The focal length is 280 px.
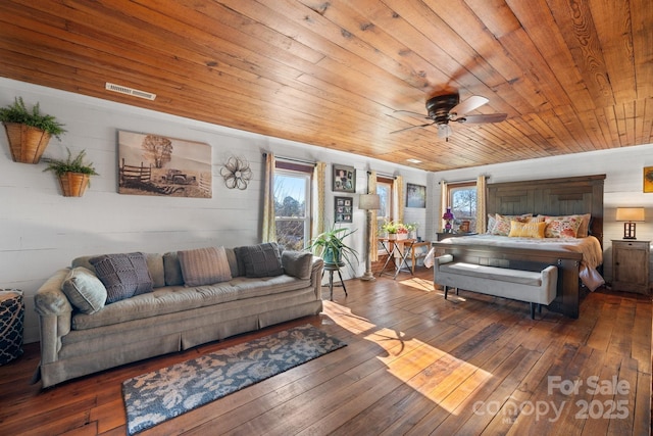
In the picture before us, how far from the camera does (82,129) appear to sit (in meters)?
2.81

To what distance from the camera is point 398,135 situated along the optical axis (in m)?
3.93

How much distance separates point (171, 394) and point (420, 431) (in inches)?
63.7

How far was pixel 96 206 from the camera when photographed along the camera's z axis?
9.50 ft

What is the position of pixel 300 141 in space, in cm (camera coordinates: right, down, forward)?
(-40, -119, 441)

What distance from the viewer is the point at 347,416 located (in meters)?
1.73

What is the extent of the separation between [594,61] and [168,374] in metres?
3.94

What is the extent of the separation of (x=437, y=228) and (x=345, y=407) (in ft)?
19.5

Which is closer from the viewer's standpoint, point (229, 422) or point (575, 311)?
point (229, 422)

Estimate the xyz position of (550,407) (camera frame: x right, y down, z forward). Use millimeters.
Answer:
(1437, 1218, 1817)

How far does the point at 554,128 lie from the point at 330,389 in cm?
404

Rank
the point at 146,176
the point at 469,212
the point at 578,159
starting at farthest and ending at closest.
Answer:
the point at 469,212 > the point at 578,159 > the point at 146,176

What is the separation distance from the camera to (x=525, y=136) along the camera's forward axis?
3945 millimetres

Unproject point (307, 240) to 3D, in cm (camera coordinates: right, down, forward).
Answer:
(-32, 38, 477)

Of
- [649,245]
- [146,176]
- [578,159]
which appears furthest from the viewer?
[578,159]

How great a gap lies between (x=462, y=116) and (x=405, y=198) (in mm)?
3805

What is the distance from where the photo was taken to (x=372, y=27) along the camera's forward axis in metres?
1.72

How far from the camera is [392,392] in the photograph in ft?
6.41

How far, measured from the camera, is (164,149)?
10.7ft

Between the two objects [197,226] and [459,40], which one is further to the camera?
[197,226]

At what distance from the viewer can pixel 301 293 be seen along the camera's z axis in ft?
10.7

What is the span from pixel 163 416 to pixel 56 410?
2.30 feet

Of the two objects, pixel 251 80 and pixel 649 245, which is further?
pixel 649 245
